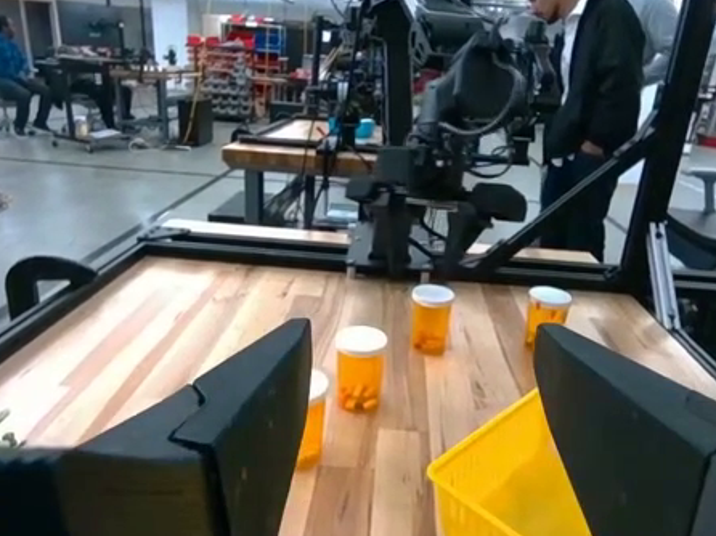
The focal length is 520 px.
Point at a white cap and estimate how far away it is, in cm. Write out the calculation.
Pixel: (360, 341)
Endpoints: (336, 341), (387, 341)
Apparent size = 387 - 336 = 51 px
True size ~ 4.4 cm
Depth = focal length * true size / apparent size = 520 * 4.4 / 51 = 44.9 cm
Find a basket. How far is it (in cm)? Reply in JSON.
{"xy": [506, 501], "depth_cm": 37.2}
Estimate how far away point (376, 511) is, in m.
0.36
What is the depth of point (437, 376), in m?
0.53
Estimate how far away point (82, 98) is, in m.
4.67
